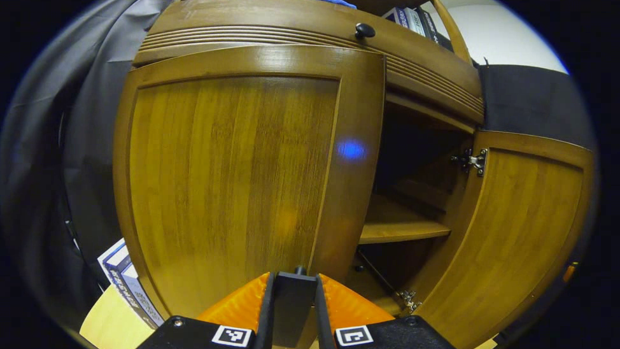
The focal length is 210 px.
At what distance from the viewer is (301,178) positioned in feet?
0.486

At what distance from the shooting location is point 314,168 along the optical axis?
5.76 inches

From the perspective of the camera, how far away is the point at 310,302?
0.415ft

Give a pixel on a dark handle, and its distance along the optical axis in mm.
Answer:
[293, 307], 128 mm

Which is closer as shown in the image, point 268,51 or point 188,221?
point 268,51

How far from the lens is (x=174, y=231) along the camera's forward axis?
165 millimetres

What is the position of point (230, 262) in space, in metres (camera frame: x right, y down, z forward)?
(-0.074, 0.093, 0.165)

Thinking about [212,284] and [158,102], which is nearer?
[158,102]

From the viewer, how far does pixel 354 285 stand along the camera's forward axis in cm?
47.5

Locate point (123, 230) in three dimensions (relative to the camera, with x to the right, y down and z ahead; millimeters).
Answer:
(-230, 77, 164)

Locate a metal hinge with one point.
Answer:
(472, 160)

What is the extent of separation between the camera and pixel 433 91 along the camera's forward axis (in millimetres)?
224

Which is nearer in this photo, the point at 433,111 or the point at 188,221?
the point at 188,221

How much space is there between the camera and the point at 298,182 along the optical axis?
0.149 m

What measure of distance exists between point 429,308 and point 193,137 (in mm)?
528

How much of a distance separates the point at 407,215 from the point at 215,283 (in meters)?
0.354

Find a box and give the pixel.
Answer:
(129, 279)

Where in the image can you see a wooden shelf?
[397,224]

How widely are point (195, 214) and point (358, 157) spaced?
148 millimetres

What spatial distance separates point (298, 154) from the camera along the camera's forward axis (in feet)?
0.476

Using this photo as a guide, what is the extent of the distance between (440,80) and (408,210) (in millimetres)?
304

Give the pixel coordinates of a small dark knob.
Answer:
[364,30]
